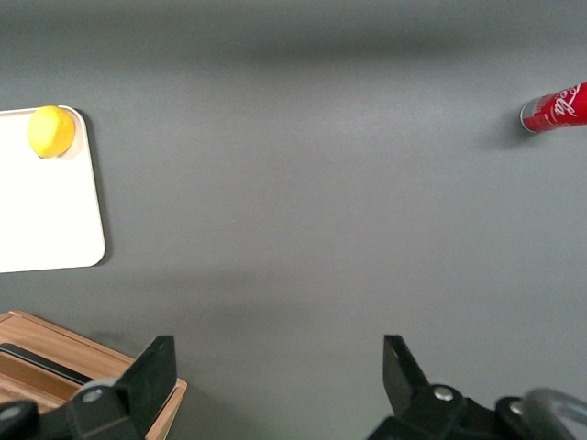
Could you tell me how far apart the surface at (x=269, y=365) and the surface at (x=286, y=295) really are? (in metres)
0.130

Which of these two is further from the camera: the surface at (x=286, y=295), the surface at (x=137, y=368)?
surface at (x=286, y=295)

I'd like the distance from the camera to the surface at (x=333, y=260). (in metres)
0.585

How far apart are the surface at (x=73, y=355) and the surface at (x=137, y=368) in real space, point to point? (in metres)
0.557

